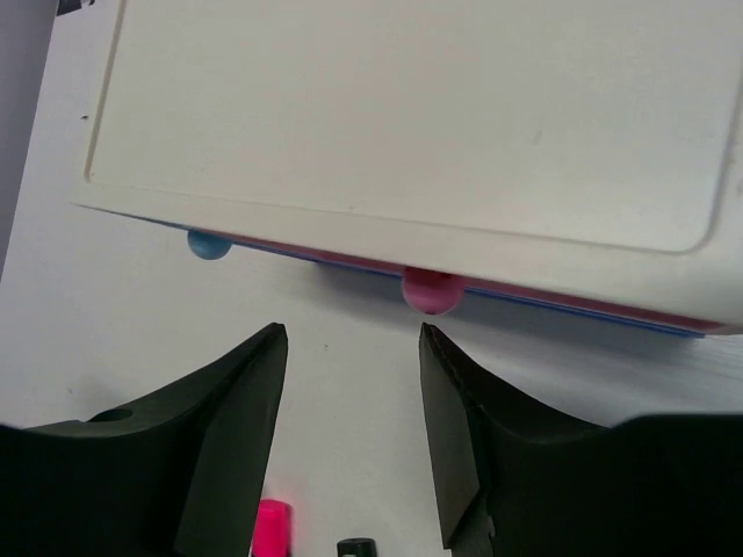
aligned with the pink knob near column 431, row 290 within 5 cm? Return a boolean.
True
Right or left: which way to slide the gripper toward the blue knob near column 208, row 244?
left
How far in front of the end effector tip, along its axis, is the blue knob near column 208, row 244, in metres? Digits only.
0.054
